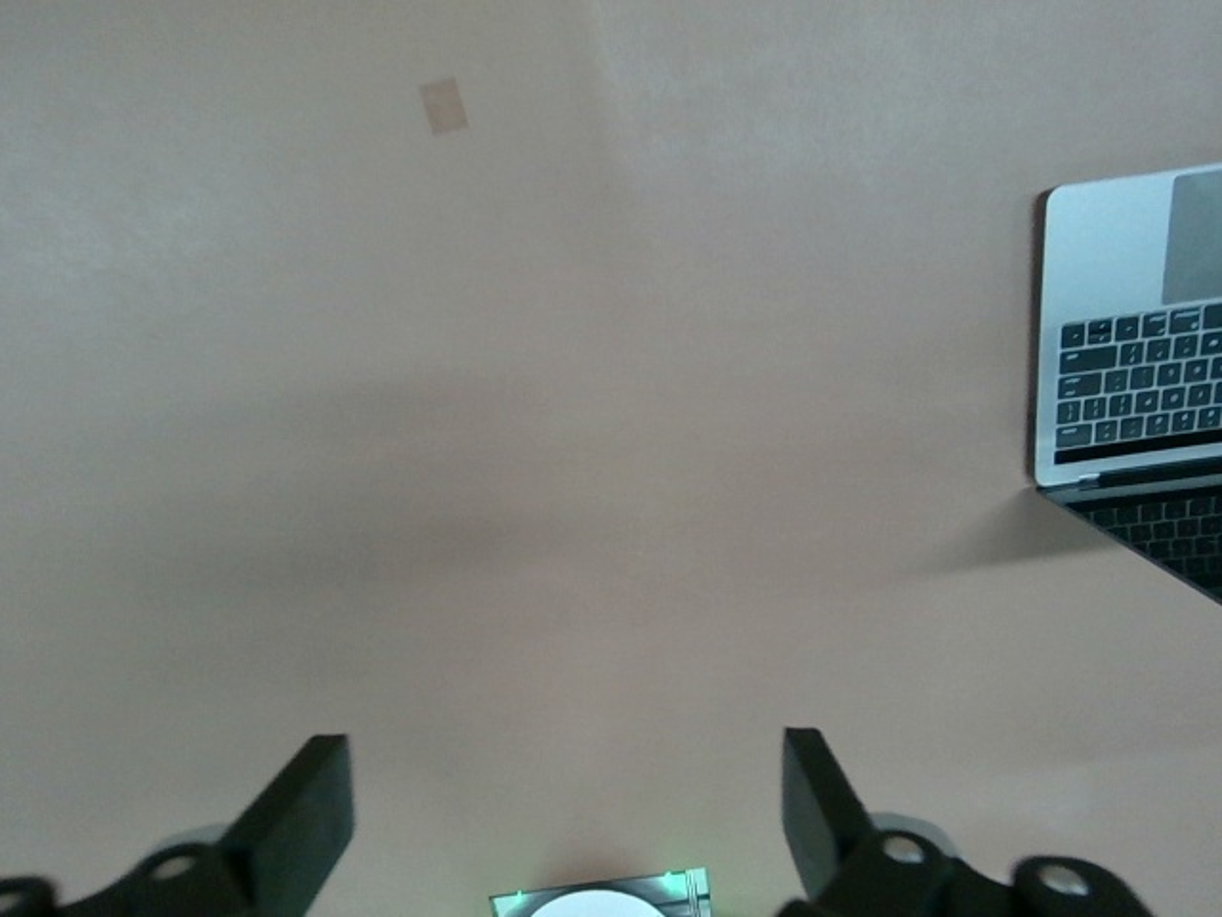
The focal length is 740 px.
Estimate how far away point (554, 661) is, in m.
0.580
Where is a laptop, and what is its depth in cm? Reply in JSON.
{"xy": [1127, 425], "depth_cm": 53.1}
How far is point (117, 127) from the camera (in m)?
0.455
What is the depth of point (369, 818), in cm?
62.2
